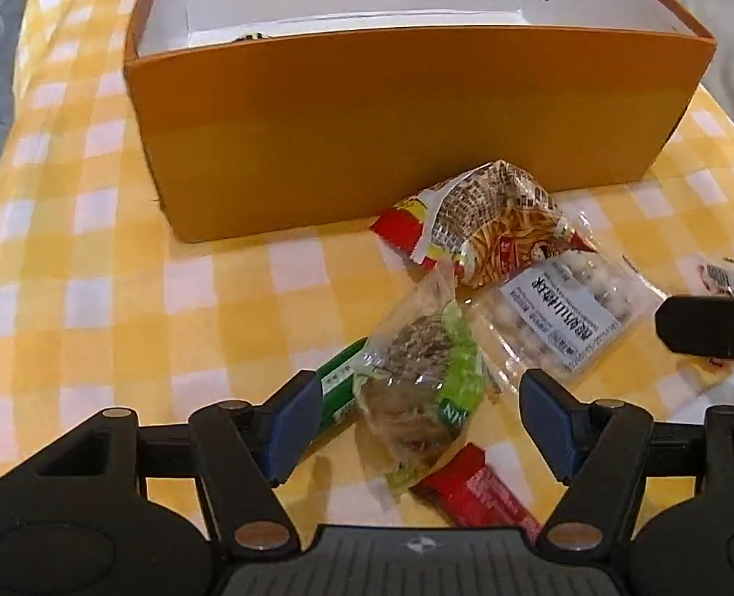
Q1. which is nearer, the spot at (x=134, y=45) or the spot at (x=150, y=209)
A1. the spot at (x=134, y=45)

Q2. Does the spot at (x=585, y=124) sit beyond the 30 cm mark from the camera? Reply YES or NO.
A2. NO

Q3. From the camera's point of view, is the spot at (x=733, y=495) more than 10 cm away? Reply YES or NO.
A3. NO

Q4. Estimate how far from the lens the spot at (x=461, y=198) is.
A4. about 23.7 cm

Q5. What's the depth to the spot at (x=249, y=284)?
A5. about 26.2 cm

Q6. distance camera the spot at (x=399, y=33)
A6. about 19.1 cm

